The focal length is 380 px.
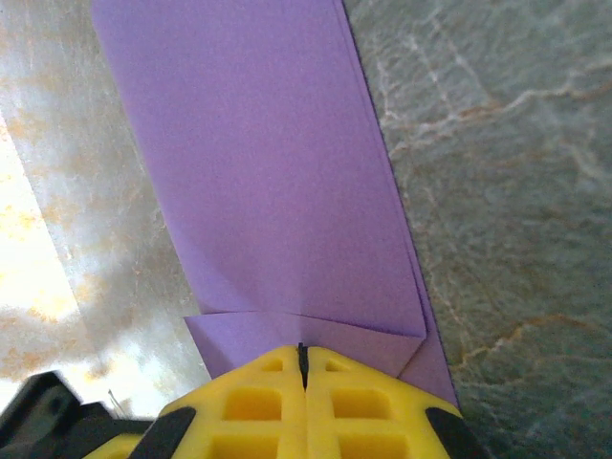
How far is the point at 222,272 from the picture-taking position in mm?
118

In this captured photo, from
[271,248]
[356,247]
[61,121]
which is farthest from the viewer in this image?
[61,121]

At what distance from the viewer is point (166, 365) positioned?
0.734ft

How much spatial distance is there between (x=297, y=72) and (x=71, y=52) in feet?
0.521

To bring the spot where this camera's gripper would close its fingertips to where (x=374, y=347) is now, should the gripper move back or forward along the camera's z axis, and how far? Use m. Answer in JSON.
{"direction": "back", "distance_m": 0.019}

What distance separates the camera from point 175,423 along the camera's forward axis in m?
0.060

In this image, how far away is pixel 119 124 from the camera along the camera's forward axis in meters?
0.152

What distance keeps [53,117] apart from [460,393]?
0.295 meters

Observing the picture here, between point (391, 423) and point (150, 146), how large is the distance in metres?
0.115

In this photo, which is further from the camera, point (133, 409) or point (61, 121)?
point (133, 409)

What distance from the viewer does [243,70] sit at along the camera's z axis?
7.8cm

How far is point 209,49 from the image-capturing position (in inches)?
3.37

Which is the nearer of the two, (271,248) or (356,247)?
(356,247)

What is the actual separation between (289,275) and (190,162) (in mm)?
48

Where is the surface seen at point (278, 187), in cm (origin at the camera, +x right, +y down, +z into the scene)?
(-0.7, -0.8, 8.2)

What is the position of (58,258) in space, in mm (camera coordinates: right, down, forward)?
(-393, 51, 579)

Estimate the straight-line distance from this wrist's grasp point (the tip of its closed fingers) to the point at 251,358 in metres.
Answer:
0.033

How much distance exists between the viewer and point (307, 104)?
0.222 ft

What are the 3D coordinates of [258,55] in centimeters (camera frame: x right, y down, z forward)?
(-1.0, -3.4, 7.3)

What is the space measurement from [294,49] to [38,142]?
0.373 metres

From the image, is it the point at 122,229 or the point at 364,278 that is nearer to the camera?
the point at 364,278

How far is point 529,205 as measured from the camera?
45 mm

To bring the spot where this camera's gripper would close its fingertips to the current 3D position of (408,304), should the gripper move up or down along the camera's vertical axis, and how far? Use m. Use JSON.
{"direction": "up", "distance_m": 0.022}

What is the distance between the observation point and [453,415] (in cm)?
6.2

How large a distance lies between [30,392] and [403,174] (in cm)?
15.9

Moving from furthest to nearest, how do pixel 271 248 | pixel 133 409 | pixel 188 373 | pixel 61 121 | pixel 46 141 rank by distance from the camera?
1. pixel 133 409
2. pixel 46 141
3. pixel 61 121
4. pixel 188 373
5. pixel 271 248

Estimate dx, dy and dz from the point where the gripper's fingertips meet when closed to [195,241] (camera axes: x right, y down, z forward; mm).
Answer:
(-39, -30, 33)
